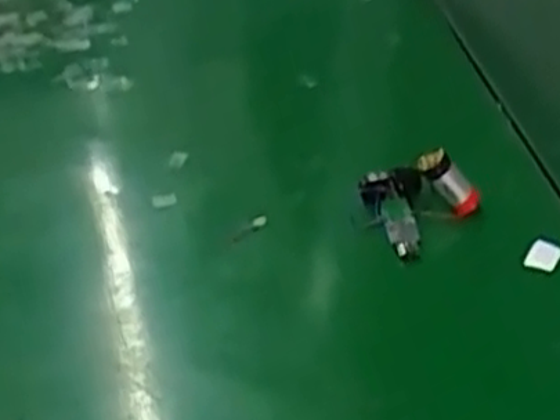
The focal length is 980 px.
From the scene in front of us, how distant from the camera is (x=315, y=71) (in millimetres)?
625

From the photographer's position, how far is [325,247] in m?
0.50

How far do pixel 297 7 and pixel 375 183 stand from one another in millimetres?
200

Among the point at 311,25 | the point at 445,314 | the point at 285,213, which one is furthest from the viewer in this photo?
the point at 311,25

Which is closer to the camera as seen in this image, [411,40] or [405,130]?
[405,130]

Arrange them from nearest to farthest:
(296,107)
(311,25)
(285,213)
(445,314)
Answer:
(445,314)
(285,213)
(296,107)
(311,25)

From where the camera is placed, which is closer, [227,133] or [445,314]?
[445,314]

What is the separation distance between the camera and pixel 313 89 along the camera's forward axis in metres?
0.59

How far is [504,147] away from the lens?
1.885 feet

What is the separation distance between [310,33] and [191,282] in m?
0.23

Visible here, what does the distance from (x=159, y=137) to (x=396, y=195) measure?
0.15 metres

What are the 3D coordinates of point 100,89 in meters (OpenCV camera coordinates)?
(-0.110, -0.075, 0.619)

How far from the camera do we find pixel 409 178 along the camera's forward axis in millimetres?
518

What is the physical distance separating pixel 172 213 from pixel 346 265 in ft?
0.34

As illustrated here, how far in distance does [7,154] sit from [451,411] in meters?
0.30

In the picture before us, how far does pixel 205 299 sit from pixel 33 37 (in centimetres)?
26.4

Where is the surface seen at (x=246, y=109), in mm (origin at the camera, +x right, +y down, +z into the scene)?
(-20, -62, 608)

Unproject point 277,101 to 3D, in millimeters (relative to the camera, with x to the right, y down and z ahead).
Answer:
(-1, -66, 599)

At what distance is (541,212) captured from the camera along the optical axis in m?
0.51

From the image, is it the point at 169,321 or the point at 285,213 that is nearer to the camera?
the point at 169,321

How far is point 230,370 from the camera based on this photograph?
0.45m

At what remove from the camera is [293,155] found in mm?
565

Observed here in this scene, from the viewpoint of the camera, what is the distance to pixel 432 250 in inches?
19.46
